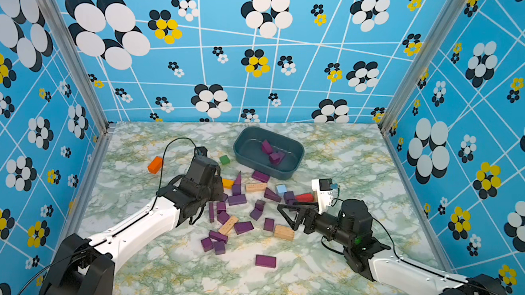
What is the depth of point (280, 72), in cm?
108.0
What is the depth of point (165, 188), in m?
0.64
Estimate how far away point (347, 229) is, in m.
0.69
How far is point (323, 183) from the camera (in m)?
0.76
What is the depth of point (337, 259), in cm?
88.2
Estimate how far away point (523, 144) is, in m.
0.69
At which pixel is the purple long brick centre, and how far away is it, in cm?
(241, 228), 92.5 cm
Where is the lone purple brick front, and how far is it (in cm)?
(269, 261), 86.9 cm
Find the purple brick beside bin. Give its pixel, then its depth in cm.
(258, 176), 106.3 cm
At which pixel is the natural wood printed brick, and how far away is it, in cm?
(251, 187), 102.5 cm
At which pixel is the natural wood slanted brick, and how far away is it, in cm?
(225, 230), 92.6 cm
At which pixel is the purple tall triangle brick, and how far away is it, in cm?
(237, 192), 100.8 cm
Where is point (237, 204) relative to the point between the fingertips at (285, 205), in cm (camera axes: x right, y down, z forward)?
-13.0, 2.7, 16.3
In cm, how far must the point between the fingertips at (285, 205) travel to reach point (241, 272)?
23.3
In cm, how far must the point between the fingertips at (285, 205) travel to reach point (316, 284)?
24.2
